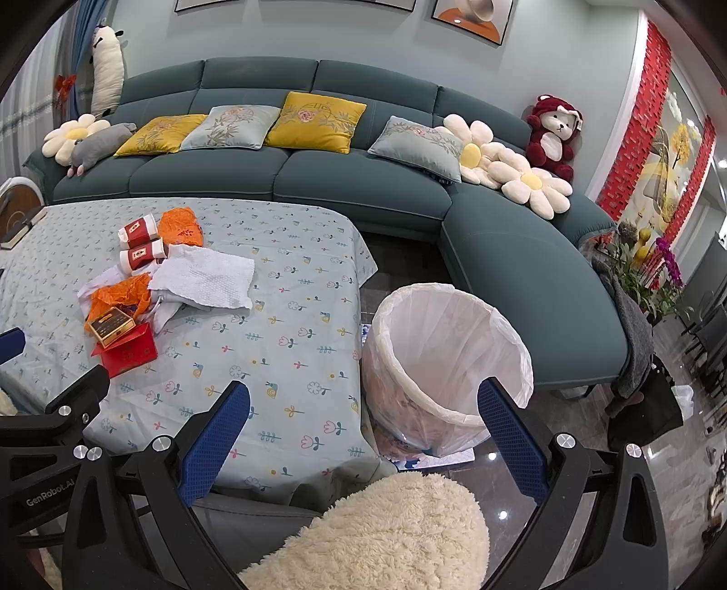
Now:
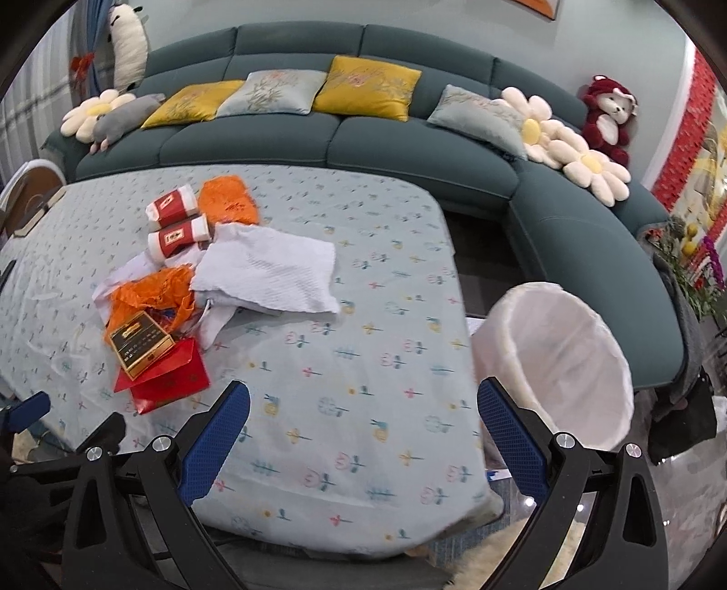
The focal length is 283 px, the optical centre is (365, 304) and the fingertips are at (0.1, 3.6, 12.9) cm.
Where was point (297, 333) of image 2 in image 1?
[220, 322]
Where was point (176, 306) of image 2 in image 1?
[138, 302]
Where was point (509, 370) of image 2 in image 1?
[380, 348]
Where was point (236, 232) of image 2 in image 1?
[183, 251]
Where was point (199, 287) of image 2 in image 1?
[153, 287]
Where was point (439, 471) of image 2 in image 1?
[317, 424]
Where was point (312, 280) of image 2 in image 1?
[234, 285]
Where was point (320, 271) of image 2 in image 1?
[241, 279]
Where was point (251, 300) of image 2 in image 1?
[189, 298]
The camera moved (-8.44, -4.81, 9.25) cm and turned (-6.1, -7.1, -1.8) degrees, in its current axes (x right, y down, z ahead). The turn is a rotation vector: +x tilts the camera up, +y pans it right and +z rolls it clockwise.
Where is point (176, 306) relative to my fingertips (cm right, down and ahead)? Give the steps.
Same point in image 1: (138, 302)
Lens distortion: too large to triangulate
Depth by eye ≈ 24.8 cm
Right of the camera ≈ -19.8 cm
Down from the camera ≈ 0.2 cm
From the fingertips = (right, down, depth) − fingertips = (-19.8, 0.2, 24.8) − (0.1, 3.6, 12.9) = (-19.9, -3.4, 11.9) cm
Is that point where the fingertips would close? no
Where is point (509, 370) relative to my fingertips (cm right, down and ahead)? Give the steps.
Same point in image 1: (380, 348)
Lens distortion: too large to triangulate
Depth by eye ≈ 25.3 cm
Right of the camera ≈ 14.5 cm
Down from the camera ≈ 6.6 cm
From the fingertips = (right, down, depth) − fingertips = (14.5, 6.6, 25.3) − (0.1, 3.6, 12.9) = (14.4, 3.0, 12.4) cm
Is that point where the fingertips would close? no
